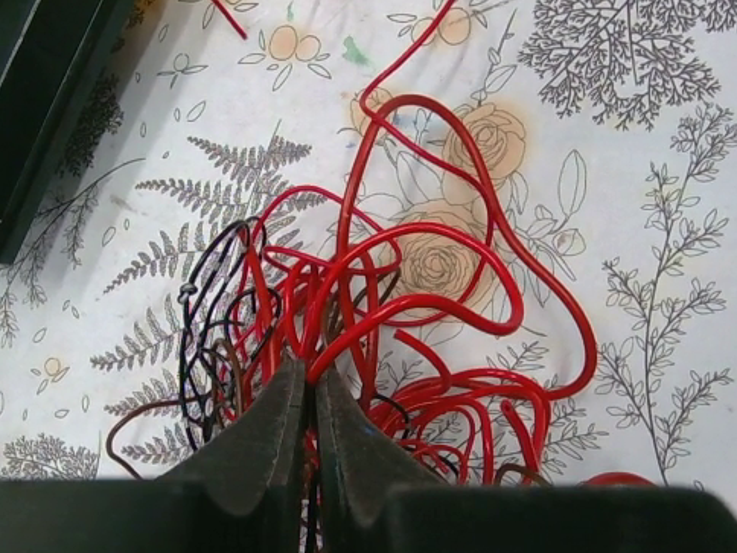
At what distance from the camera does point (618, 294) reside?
7.53 inches

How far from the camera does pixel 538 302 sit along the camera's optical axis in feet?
0.643

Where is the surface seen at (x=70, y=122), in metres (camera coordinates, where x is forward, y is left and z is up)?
(0.206, 0.106, 0.055)

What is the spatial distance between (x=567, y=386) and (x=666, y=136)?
0.082 metres

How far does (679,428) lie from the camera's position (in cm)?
18.5

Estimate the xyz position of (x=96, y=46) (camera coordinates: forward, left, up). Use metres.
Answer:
(0.201, 0.093, 0.079)

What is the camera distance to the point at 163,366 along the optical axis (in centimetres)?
22.1

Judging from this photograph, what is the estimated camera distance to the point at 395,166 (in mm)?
208

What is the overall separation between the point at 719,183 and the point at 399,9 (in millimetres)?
116

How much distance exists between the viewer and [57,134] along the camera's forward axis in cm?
20.3

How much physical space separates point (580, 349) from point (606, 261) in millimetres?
29

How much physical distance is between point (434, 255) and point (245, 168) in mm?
76

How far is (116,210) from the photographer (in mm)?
229

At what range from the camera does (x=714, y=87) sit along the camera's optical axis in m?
0.190

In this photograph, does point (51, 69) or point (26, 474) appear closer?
point (51, 69)

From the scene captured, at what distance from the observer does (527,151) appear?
0.655 feet

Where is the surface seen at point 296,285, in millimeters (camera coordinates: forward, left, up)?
(193, 24, -3)

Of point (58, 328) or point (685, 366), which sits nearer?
point (685, 366)

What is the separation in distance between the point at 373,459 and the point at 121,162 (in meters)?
0.189

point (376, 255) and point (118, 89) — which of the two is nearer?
point (376, 255)

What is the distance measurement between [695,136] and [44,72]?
0.209m
